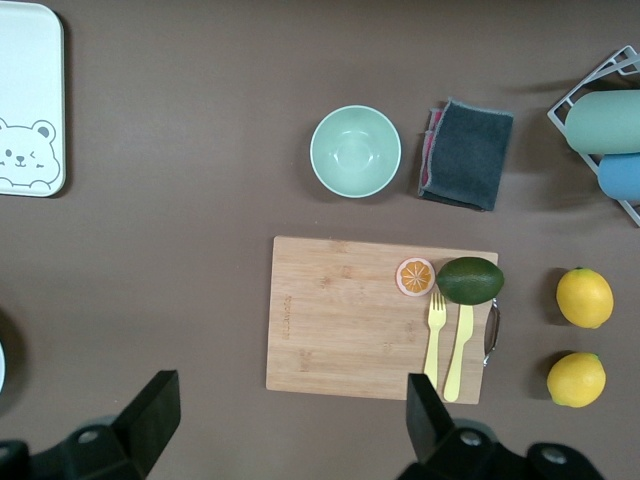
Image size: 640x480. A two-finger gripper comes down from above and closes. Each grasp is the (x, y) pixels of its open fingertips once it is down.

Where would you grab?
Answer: [[460, 247], [481, 306]]

